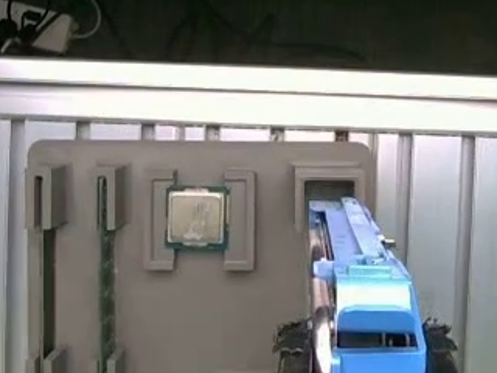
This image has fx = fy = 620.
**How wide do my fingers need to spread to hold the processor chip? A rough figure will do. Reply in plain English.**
Best guess: 3 centimetres.

